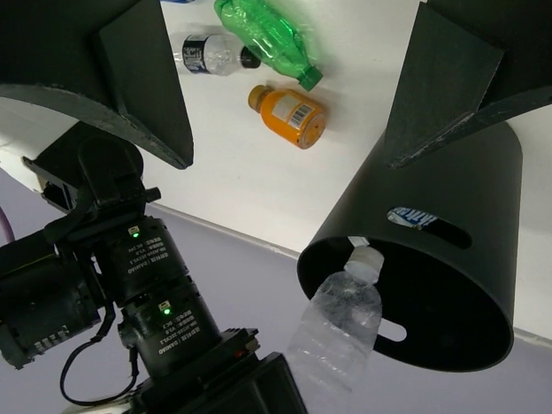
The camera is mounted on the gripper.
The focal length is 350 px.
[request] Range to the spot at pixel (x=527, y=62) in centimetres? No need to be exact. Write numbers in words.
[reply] seven centimetres
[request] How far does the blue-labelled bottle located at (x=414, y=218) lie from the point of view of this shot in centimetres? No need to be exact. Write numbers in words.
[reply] twenty-eight centimetres
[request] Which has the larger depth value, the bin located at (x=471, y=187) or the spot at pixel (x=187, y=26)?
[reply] the spot at pixel (x=187, y=26)
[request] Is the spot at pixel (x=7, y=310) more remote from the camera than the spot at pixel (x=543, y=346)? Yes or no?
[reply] no
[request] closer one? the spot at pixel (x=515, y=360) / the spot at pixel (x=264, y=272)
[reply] the spot at pixel (x=515, y=360)
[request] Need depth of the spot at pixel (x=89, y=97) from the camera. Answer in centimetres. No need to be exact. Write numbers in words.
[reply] seven centimetres
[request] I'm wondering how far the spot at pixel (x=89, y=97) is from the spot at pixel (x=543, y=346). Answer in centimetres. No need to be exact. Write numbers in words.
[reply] eighty-one centimetres
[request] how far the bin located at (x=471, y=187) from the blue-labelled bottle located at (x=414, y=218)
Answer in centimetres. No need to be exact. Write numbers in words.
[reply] seven centimetres
